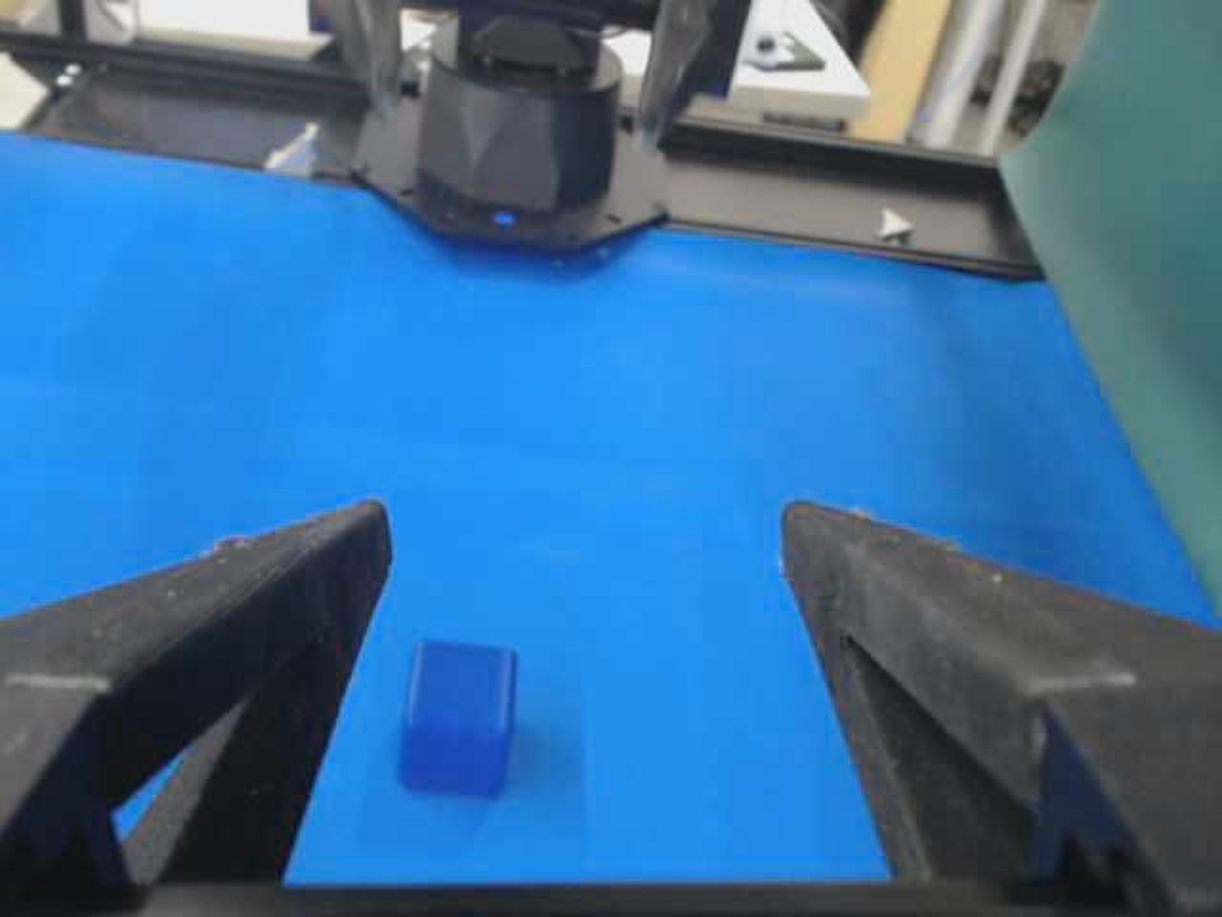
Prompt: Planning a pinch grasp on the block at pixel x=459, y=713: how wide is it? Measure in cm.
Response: 3.7

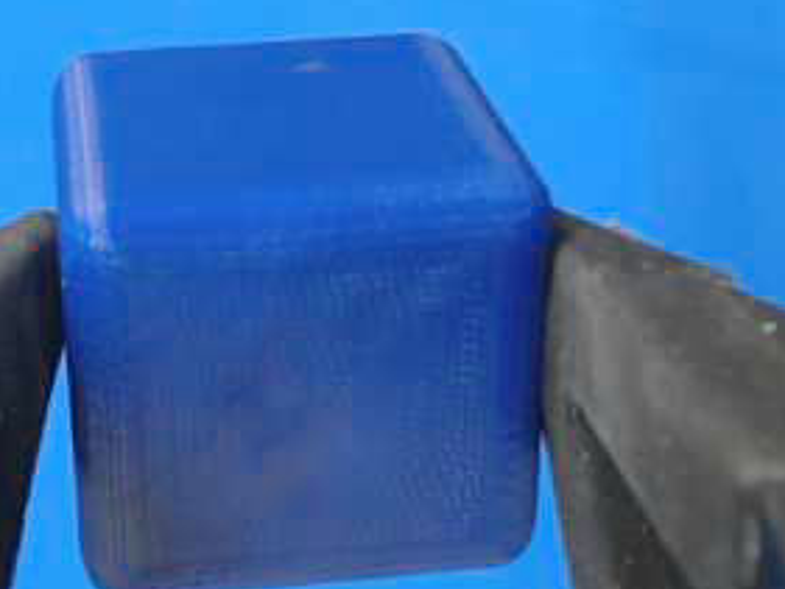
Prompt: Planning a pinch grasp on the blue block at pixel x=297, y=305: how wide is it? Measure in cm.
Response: 3.7

